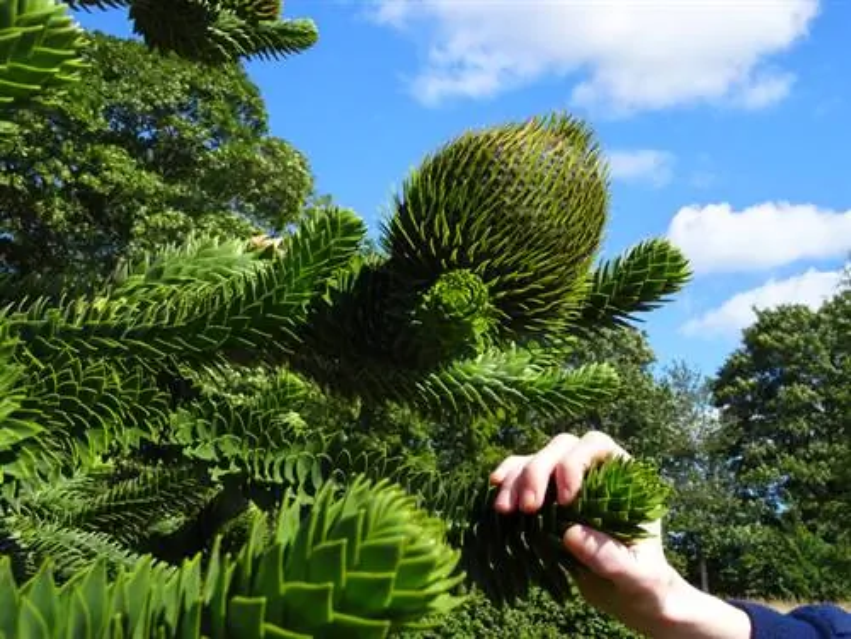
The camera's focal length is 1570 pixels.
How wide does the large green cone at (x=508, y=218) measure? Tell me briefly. About 0.155 m, judging by the image.
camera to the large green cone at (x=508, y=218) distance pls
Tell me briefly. Looks like 1.057 m.
